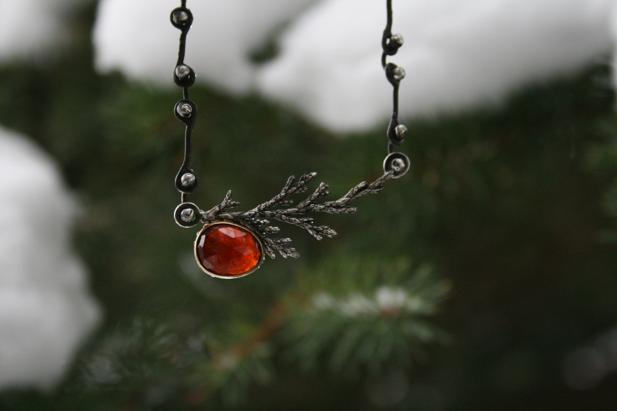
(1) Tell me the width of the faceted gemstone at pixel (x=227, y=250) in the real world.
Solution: 0.5 inches
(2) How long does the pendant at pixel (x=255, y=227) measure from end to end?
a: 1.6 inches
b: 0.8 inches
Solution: a
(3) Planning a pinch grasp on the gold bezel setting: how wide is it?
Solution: 0.5 inches
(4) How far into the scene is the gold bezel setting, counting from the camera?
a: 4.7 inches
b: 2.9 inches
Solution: a
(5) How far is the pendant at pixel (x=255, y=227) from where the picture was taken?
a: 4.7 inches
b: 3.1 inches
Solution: a
